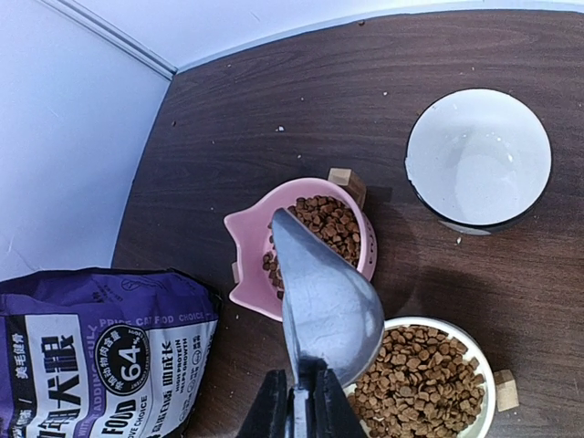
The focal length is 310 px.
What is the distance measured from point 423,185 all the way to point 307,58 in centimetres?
28.0

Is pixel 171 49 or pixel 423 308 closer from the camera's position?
pixel 423 308

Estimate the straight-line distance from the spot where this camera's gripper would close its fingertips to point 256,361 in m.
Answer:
0.249

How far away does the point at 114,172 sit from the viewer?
0.564m

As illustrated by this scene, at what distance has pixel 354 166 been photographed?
314 mm

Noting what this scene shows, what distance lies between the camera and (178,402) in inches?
10.47

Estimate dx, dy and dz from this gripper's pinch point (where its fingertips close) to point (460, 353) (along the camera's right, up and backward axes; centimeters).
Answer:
(11.8, -4.5, -9.8)

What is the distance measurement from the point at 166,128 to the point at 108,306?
425 millimetres

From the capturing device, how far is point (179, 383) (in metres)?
0.263

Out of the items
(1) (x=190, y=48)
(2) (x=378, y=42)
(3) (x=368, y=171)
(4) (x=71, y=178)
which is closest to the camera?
(3) (x=368, y=171)

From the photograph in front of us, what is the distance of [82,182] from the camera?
512 mm

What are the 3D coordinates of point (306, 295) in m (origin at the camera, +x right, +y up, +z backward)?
(0.003, -0.026, -0.099)

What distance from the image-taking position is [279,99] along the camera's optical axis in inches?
15.77

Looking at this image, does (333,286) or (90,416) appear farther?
(90,416)

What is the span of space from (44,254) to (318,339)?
0.618 meters

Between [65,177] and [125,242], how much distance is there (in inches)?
7.16

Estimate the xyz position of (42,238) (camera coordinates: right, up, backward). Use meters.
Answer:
(-0.487, -0.042, -0.454)

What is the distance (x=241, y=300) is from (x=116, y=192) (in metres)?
0.472

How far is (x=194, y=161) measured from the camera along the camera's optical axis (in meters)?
0.464

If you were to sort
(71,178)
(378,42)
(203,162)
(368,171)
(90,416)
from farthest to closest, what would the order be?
(71,178) > (203,162) > (378,42) > (368,171) > (90,416)

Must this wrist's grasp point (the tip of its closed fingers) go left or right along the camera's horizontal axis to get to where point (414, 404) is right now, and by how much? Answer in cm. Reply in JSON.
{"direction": "right", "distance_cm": 8.1}

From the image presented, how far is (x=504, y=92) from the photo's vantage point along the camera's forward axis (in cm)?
24.3

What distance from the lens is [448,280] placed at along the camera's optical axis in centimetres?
23.7

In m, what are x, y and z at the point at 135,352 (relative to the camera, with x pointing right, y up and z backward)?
(-0.135, -0.114, -0.219)

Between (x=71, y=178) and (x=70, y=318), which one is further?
(x=71, y=178)

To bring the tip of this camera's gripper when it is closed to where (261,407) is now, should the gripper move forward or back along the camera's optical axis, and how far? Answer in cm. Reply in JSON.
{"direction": "back", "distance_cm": 2.5}

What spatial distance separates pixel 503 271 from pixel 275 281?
209 mm
